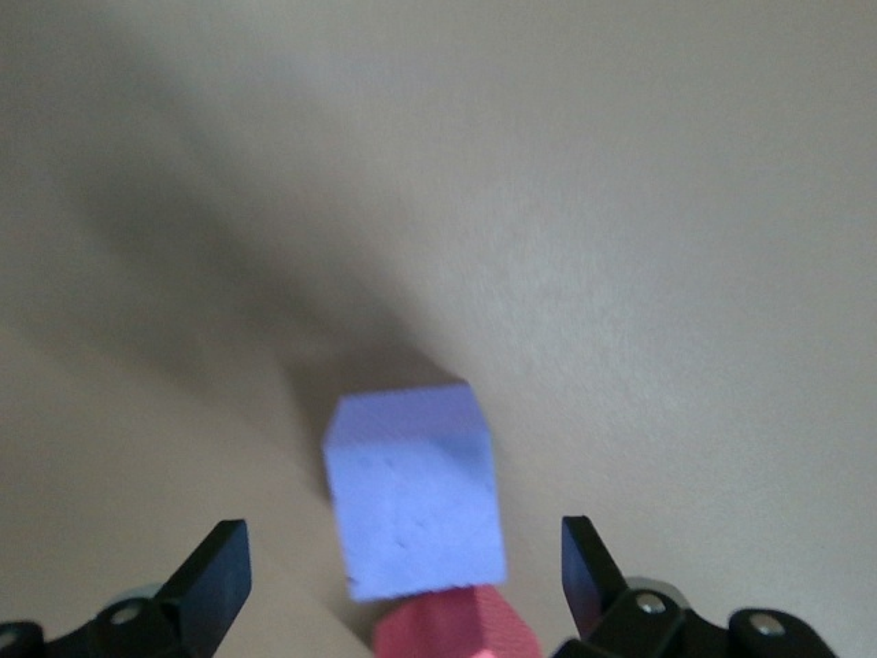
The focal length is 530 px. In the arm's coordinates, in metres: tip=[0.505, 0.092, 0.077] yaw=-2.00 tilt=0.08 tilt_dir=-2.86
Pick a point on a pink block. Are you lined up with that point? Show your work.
Pink block: pixel (470, 623)
Going straight down, the gripper lands at: (406, 490)
Error right in the image: about 0.026 m
Error up in the image: about -0.075 m
Image right, in the arm's axes = (cos(yaw), sin(yaw)) = (cos(-2.00), sin(-2.00)) = (-0.416, -0.909)
Image up, in the arm's axes = (-sin(yaw), cos(yaw)) = (0.909, -0.416)
Move = error right * image right + error up * image up = 0.026 * (-0.416, -0.909) + (-0.075) * (0.909, -0.416) = (-0.079, 0.008) m
Goal = tip + move = (0.505, 0.092) + (-0.079, 0.008) = (0.426, 0.100) m
Length of the move = sqrt((-0.079)^2 + 0.008^2) = 0.079 m
Lined up (within 0.02 m)? 0.079 >= 0.02, so no
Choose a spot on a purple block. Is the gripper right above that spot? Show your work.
Purple block: pixel (409, 459)
Going straight down, the gripper lands at: (406, 490)
Error right in the image: about 0.001 m
Error up in the image: about 0.010 m
Image right, in the arm's axes = (cos(yaw), sin(yaw)) = (cos(-2.00), sin(-2.00)) = (-0.416, -0.909)
Image up, in the arm's axes = (-sin(yaw), cos(yaw)) = (0.909, -0.416)
Move = error right * image right + error up * image up = 0.001 * (-0.416, -0.909) + 0.010 * (0.909, -0.416) = (0.009, -0.005) m
Goal = tip + move = (0.505, 0.092) + (0.009, -0.005) = (0.514, 0.087) m
Length of the move = sqrt(0.009^2 + (-0.005)^2) = 0.010 m
Lined up (within 0.02 m)? 0.010 < 0.02, so yes
